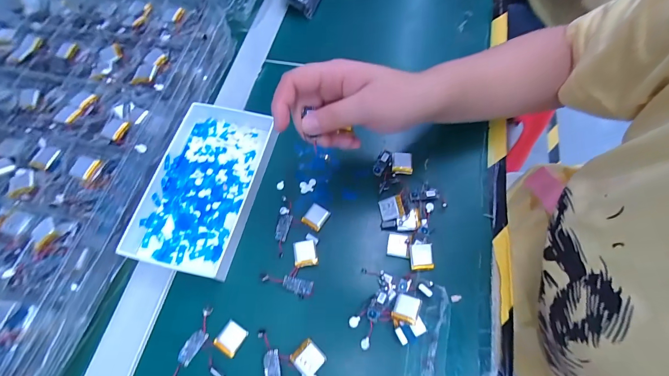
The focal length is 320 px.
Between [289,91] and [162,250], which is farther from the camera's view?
[162,250]

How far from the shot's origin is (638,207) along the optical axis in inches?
8.93

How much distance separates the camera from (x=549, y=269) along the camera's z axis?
286 mm

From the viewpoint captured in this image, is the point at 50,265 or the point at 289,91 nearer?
the point at 289,91

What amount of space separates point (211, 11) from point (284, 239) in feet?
0.959

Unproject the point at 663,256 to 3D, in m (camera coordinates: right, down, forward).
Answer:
(0.220, 0.046, 0.212)

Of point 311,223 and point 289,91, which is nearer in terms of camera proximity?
point 289,91

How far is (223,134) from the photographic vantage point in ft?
1.172

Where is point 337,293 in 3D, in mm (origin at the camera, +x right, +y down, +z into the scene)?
(3, 95, 286)

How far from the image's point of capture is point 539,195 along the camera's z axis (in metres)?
0.414

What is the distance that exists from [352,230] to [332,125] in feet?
0.371

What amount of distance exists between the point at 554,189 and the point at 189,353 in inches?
17.75

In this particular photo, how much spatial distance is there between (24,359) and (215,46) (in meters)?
0.353

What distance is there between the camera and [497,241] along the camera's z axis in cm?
29.8

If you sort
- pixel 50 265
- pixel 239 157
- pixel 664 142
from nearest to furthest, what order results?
pixel 664 142
pixel 50 265
pixel 239 157

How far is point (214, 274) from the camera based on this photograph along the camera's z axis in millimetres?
300

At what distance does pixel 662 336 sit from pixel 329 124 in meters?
0.259

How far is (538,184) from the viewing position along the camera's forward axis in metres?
0.421

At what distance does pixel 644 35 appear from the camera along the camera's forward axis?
0.239m

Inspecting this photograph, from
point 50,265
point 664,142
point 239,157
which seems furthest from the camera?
point 239,157

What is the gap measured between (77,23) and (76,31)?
0.052ft

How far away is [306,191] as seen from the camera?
1.091ft

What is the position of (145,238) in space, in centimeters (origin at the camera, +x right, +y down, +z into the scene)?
(-18.8, 5.1, 31.4)
